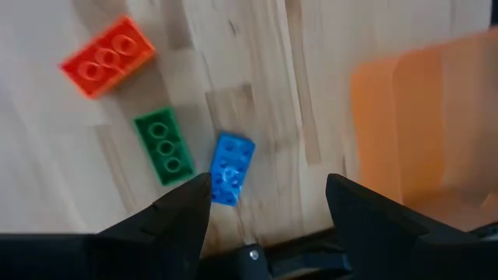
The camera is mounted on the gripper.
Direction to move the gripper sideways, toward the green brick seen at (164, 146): left.
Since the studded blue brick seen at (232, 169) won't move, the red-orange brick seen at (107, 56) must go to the right in the image to meet it.
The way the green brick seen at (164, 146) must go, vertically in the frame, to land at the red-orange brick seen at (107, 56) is up.
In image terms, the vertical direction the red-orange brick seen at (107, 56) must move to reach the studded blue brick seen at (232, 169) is down.
